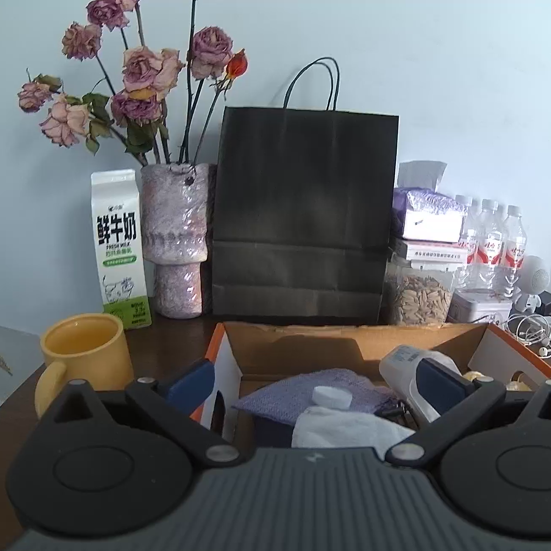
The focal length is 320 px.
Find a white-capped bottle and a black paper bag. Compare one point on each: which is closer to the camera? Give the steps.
White-capped bottle: at (514, 232), depth ~ 52.8 cm
Black paper bag: at (304, 182), depth ~ 42.7 cm
Comparison: 42.7 < 52.8
Answer: black paper bag
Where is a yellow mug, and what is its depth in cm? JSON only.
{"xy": [71, 341], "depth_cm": 26.2}
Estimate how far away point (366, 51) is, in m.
0.446
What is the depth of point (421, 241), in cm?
42.9
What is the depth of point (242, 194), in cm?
42.6
